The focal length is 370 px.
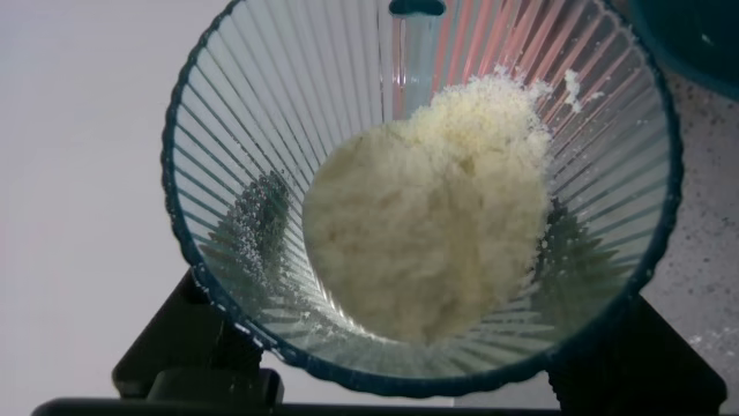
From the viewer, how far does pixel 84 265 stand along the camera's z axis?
0.359 m

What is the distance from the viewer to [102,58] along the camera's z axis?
35.2 cm

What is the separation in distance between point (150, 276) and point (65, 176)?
0.411 ft

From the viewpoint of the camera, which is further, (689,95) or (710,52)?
(689,95)

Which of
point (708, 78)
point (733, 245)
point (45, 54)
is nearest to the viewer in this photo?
point (708, 78)

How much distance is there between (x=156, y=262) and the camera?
1.185ft

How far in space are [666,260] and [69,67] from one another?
1.759ft

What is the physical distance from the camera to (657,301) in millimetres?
284

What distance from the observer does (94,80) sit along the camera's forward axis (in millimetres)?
352

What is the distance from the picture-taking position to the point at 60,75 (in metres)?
0.352

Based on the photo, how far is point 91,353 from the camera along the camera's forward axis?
36.2cm

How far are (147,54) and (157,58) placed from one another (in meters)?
0.010

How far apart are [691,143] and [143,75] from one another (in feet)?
1.458

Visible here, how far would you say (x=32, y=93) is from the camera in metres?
0.353

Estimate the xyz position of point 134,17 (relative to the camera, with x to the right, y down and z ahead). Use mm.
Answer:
(-217, -180, 352)

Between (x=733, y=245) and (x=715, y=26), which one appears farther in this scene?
(x=733, y=245)

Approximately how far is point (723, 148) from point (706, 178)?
0.070 ft

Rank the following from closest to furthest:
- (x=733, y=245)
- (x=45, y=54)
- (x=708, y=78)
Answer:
(x=708, y=78), (x=733, y=245), (x=45, y=54)

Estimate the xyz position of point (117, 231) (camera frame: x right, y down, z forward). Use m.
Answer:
(-0.238, 0.024, 0.360)

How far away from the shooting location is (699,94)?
0.737 ft

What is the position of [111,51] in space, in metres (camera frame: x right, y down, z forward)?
(-0.239, -0.148, 0.352)

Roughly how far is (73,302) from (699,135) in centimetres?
52.6
